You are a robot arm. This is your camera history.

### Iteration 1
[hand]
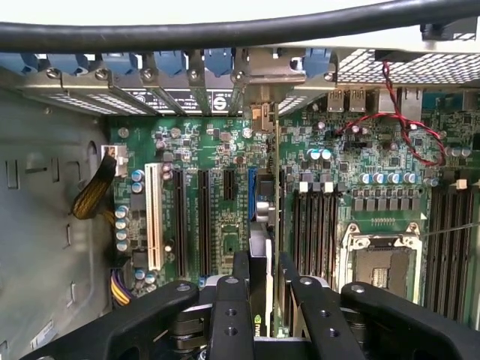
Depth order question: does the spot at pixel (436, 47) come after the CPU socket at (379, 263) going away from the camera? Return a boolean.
False
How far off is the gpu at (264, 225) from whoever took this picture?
That's 6.3 inches.
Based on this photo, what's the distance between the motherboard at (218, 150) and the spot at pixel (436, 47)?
Just about 6.7 inches.
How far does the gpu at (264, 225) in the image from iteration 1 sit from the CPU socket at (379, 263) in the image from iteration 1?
Around 6.2 inches.

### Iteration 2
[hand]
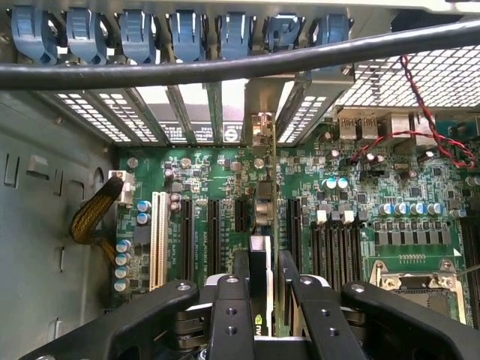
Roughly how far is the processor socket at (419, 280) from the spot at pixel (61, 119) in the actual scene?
Around 10.7 inches.
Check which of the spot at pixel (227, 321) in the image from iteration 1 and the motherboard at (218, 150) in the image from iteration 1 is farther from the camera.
The motherboard at (218, 150) in the image from iteration 1, I'd say.
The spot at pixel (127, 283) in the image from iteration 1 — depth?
That's 9.1 inches.
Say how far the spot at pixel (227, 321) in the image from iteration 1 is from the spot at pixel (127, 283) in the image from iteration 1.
Somewhere around 6.9 inches.
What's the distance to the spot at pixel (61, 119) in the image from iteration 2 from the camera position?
6.4 inches from the camera.
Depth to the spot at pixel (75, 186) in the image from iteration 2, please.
Around 7.2 inches.
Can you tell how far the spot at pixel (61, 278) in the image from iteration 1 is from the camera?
7.1 inches or so.
